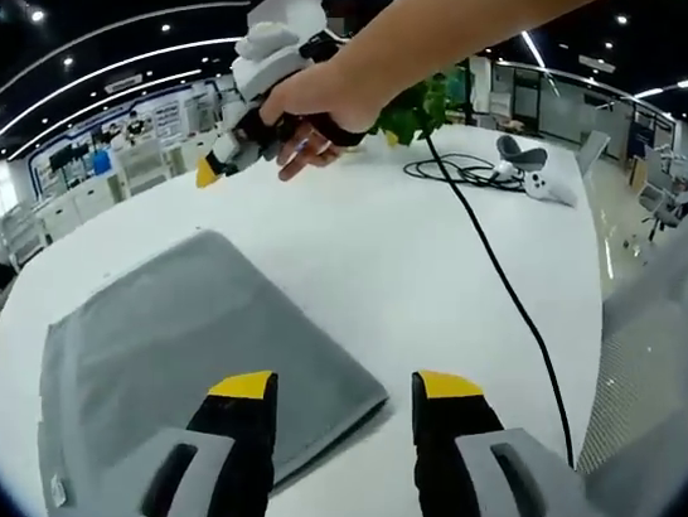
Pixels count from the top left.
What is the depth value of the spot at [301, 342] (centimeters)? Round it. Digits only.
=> 22
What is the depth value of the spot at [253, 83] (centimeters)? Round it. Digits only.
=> 20
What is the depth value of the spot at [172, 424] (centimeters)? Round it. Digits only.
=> 15
